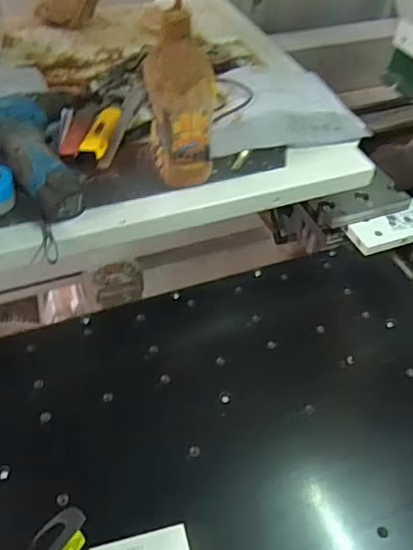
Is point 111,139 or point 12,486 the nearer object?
point 12,486

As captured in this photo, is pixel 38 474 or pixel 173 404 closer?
pixel 38 474

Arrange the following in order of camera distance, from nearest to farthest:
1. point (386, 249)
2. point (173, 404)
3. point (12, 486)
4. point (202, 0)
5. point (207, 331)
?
point (12, 486) → point (173, 404) → point (207, 331) → point (386, 249) → point (202, 0)

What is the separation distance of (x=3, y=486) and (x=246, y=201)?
0.423m

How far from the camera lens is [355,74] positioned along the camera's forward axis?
147.1 centimetres

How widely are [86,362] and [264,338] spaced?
0.224 metres

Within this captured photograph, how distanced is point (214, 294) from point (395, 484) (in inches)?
12.46

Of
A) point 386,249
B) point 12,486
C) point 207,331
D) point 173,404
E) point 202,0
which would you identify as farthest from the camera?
point 202,0

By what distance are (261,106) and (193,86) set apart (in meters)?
0.230

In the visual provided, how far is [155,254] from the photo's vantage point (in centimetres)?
111.2

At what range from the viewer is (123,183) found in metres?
0.686

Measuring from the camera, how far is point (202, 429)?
0.597 metres

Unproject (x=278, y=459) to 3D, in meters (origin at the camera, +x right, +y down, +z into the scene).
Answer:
(0.079, 0.201, 0.576)

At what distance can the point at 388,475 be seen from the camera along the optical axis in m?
0.577

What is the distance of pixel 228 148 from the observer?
73.2 cm

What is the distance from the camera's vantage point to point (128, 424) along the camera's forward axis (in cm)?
59.6

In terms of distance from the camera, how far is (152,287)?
3.642 feet

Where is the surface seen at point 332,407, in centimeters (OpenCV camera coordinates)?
(14.6, 15.3, 61.3)

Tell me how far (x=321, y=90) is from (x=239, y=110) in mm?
161

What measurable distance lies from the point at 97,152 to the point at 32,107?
105 mm

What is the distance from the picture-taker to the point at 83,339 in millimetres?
666

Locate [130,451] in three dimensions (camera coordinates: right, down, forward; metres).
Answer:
(-0.084, 0.194, 0.578)

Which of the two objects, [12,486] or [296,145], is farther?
[296,145]
